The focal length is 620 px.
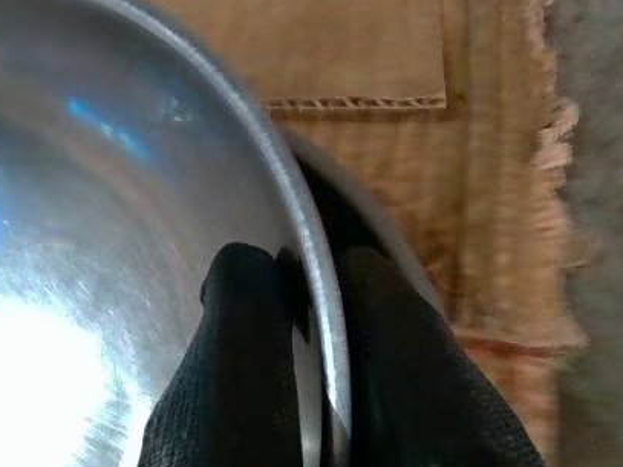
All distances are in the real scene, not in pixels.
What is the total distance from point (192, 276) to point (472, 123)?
104 mm

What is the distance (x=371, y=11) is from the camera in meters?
0.205

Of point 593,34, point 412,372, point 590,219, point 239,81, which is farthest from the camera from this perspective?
point 593,34

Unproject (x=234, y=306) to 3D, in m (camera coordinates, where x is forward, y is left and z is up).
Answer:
(0.076, 0.009, -0.009)

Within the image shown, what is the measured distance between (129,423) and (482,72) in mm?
144

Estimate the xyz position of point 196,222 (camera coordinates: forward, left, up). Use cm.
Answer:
(11.5, 2.1, 0.2)

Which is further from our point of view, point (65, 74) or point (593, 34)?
point (593, 34)

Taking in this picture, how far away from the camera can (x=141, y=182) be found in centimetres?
11.9

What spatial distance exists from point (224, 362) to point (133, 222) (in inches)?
2.43

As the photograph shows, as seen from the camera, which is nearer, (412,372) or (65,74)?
(412,372)

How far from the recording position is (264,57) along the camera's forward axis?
0.649 feet

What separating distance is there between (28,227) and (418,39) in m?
0.134

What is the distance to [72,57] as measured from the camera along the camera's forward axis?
0.113 meters

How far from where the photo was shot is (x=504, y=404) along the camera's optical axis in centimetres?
6.6

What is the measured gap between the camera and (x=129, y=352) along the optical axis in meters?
0.116

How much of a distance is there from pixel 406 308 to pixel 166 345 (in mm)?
56

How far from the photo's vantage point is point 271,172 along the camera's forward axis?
89 millimetres

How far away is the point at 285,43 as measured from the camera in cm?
20.0

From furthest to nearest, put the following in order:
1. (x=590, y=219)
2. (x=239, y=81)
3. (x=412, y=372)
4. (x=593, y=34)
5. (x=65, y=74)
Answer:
(x=593, y=34)
(x=590, y=219)
(x=65, y=74)
(x=239, y=81)
(x=412, y=372)

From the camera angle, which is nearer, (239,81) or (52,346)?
(239,81)

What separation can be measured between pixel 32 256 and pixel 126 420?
0.039m

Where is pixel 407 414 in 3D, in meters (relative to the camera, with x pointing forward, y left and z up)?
(0.064, -0.009, -0.018)

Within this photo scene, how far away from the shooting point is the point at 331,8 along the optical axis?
0.206 metres
